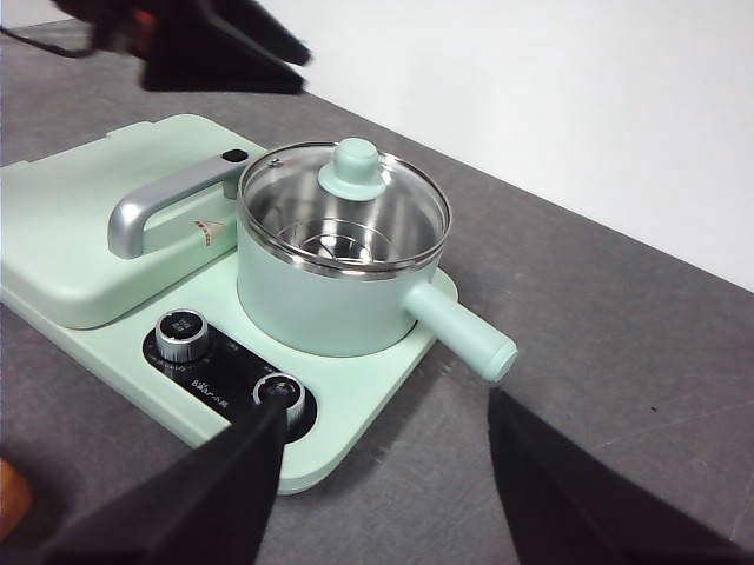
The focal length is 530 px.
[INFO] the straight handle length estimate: 8.4 cm
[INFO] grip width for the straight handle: 2.9 cm
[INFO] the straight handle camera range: 35.5 cm
